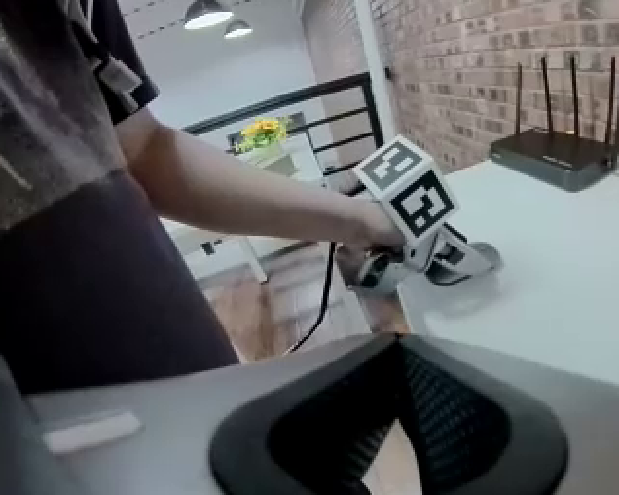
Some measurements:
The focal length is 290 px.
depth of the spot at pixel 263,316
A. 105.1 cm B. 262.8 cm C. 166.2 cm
C. 166.2 cm

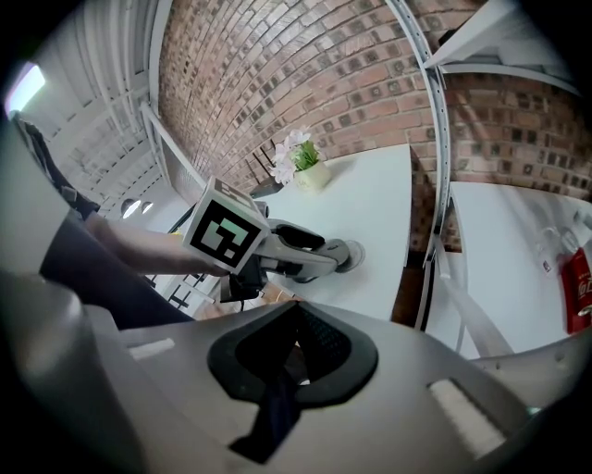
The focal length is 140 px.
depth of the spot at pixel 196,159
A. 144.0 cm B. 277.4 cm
A. 144.0 cm

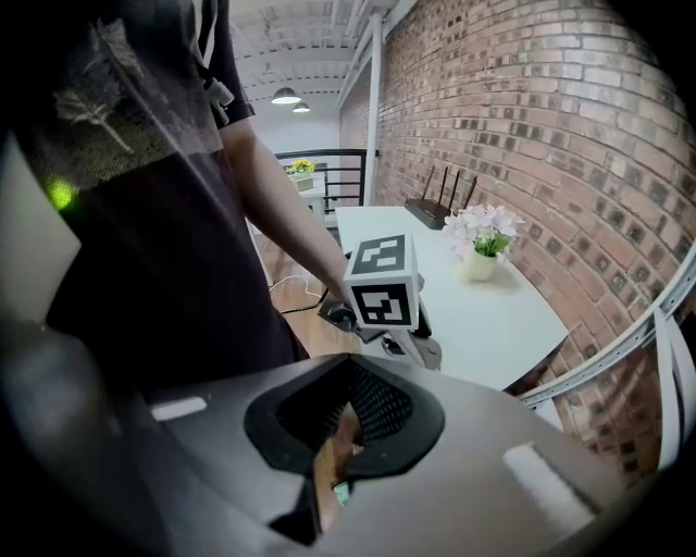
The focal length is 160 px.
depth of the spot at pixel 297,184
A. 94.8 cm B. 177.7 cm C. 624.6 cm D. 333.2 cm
A. 94.8 cm

